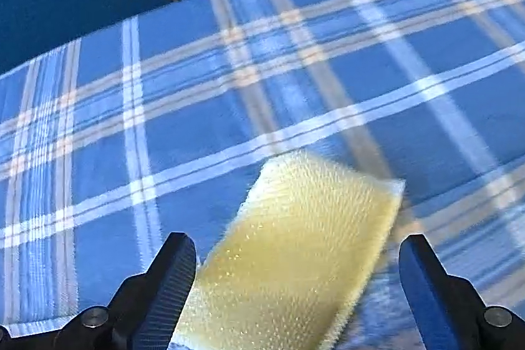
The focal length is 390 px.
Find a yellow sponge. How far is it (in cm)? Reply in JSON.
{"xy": [272, 297], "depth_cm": 12.1}
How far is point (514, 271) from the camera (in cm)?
12.4
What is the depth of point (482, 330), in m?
0.07
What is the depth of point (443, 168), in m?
0.15
